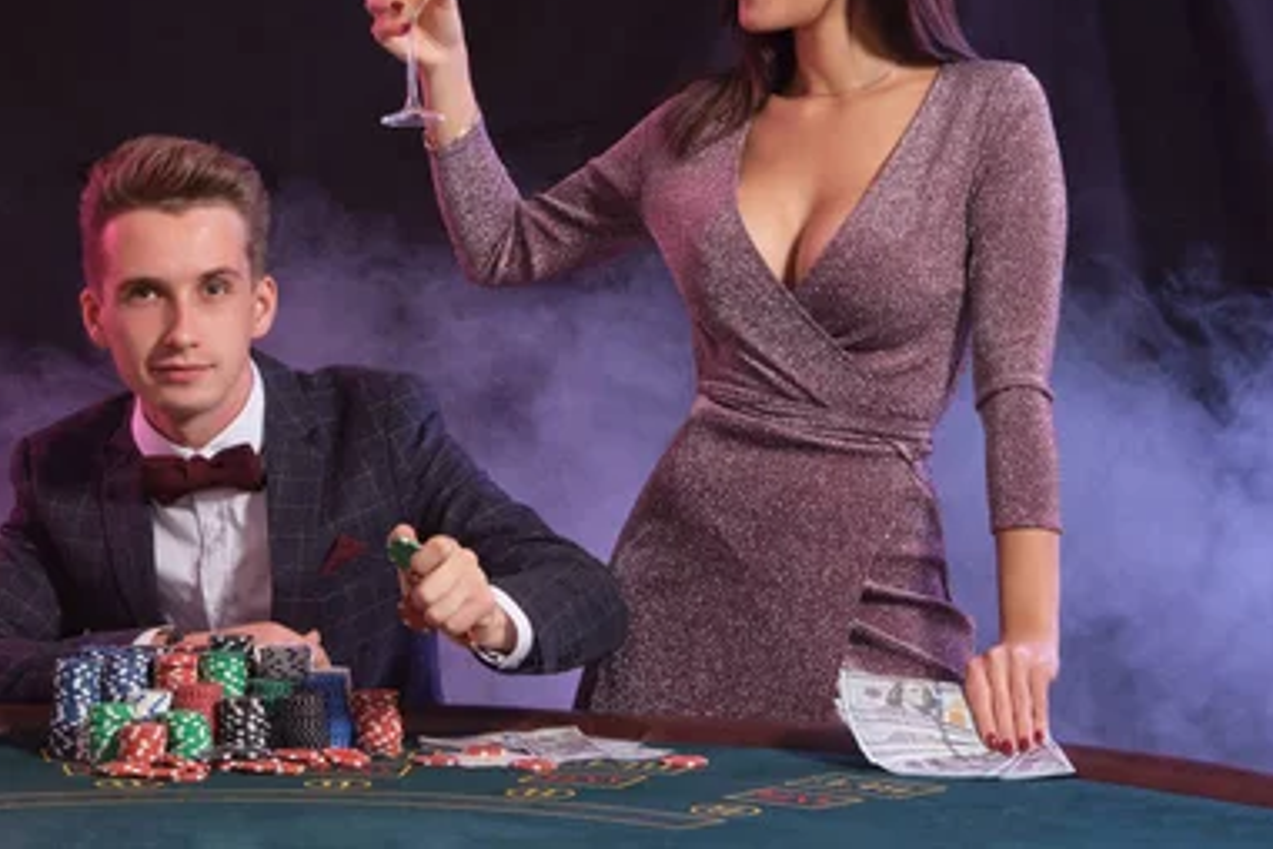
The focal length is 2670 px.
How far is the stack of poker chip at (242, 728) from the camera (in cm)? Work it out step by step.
Opposite edges: (242, 695), (242, 759)
Physical size ≈ 6.5 cm
Size in pixels = 759 − 695 = 64 px
Depth = focal length × physical size / size in pixels = 2670 × 6.5 / 64 = 271.2 cm
